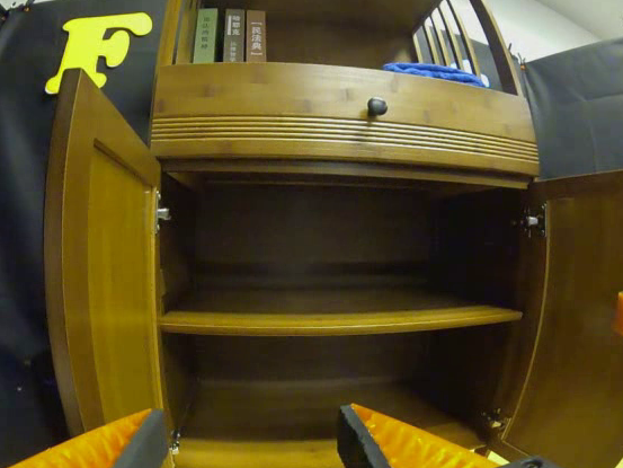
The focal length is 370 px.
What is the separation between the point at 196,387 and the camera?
2.447ft

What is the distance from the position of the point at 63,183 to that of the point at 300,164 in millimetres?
330

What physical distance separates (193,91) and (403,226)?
61.7 cm

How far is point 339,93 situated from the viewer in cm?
44.8

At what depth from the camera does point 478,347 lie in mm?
601

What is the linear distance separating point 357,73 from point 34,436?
1.335 metres

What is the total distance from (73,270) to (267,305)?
411 mm

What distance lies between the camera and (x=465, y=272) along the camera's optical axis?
2.255ft

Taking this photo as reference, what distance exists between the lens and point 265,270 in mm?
799

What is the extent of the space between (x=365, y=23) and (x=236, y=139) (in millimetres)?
732

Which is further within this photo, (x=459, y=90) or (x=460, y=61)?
(x=460, y=61)

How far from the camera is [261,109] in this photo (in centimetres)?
43.0

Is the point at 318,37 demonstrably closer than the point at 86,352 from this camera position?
No

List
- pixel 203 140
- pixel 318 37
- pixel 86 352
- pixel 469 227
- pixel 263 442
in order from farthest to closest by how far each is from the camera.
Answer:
pixel 318 37 → pixel 469 227 → pixel 263 442 → pixel 203 140 → pixel 86 352

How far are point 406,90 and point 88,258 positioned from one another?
1.507 ft

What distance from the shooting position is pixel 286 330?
0.417 meters

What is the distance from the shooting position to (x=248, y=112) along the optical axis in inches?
16.80

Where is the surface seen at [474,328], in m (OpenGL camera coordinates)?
(0.323, -0.201, -0.628)

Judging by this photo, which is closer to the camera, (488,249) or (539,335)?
(539,335)

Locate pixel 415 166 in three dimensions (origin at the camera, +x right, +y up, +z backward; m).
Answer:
(0.142, 0.102, -0.466)

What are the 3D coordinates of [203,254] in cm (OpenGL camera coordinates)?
(-23.8, -5.1, -77.0)

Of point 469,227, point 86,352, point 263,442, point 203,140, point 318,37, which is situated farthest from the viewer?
point 318,37

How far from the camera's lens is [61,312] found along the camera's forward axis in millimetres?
133
